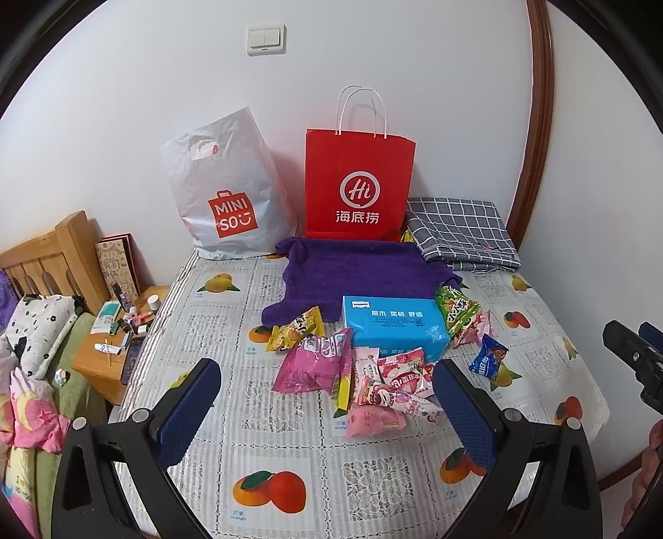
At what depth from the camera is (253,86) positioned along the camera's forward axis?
0.434m

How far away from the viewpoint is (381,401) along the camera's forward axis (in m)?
0.285

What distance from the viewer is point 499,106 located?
1.507 ft

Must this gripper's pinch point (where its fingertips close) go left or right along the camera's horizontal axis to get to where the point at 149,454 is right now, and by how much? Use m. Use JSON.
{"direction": "left", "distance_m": 0.049}

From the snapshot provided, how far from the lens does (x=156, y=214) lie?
1.971ft

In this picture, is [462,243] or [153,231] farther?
[153,231]

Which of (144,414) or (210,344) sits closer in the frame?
(144,414)

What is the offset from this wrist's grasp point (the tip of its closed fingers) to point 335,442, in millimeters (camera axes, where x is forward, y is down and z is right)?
(133, 149, 10)

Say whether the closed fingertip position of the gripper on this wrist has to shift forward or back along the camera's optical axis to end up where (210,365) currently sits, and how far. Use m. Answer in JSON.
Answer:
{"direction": "back", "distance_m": 0.033}

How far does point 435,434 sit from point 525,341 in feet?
0.981

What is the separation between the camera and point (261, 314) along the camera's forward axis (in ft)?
1.397

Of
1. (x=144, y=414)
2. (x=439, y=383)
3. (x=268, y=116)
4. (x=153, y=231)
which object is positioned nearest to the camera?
(x=144, y=414)

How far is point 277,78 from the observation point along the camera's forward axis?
1.409 feet

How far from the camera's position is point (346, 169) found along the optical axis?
470 mm

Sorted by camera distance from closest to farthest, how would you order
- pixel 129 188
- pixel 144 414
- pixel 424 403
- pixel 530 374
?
pixel 144 414 → pixel 424 403 → pixel 530 374 → pixel 129 188

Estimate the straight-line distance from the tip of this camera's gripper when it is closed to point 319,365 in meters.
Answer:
0.168

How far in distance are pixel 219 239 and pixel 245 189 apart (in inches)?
5.00

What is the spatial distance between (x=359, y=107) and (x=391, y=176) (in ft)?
0.664

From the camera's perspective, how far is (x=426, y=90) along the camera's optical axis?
455mm

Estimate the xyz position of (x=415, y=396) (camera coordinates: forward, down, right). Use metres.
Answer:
(0.274, 0.130, 0.106)

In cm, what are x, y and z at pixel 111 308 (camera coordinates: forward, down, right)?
(61.0, 6.6, -70.6)

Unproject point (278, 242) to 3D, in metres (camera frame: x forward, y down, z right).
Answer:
(0.545, -0.099, -0.106)

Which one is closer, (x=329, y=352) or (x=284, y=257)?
(x=329, y=352)

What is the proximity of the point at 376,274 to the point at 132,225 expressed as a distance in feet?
2.406

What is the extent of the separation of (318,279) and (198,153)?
1.108 ft

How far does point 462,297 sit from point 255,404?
13.61 inches

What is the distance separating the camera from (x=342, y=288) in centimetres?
48.5
